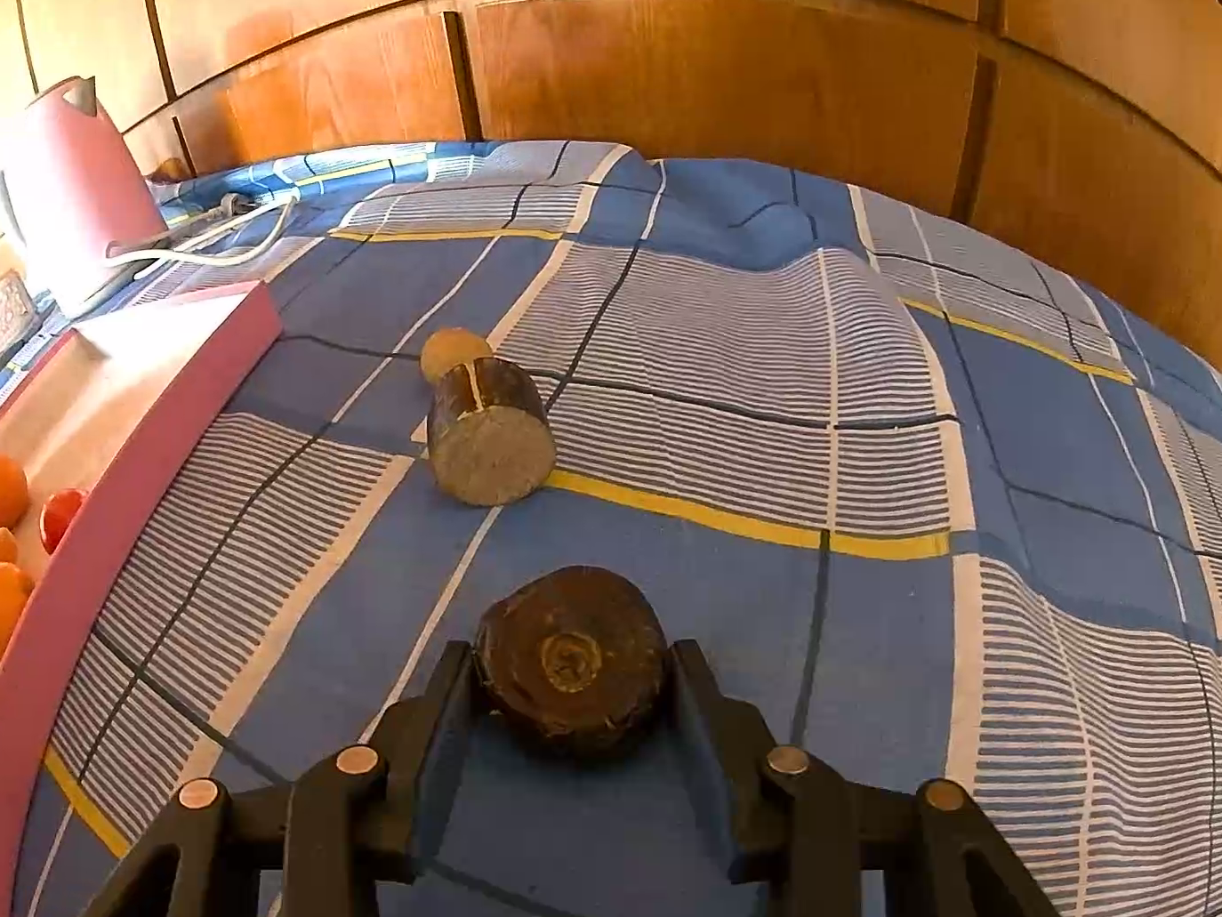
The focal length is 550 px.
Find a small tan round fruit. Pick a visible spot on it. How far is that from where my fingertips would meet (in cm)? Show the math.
Where the fingertips would meet: at (574, 660), depth ≈ 12.9 cm
Small tan round fruit: at (455, 345), depth ≈ 18.2 cm
Ahead = object depth − fingertip depth = 18.2 − 12.9 = 5.3 cm
Right of the fingertips ≈ -4.1 cm
Down from the fingertips ≈ -9.4 cm
Total distance = √(ahead² + right² + down²) = √(5.3² + (-4.1)² + (-9.4)²) = 11.5 cm
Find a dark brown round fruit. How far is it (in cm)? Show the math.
Position in the image: (569, 654)
Opposite edges: (501, 711), (655, 614)
Apparent size = √((655 − 501)² + (711 − 614)²) = 182 px
True size ≈ 3.7 cm
Depth = focal length × true size ÷ apparent size = 550 × 3.7 ÷ 182 = 11.2 cm
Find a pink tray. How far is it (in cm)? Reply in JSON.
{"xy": [119, 401], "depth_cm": 21.2}
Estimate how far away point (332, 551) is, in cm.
14.8
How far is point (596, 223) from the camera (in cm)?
26.1
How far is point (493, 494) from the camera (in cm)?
15.2
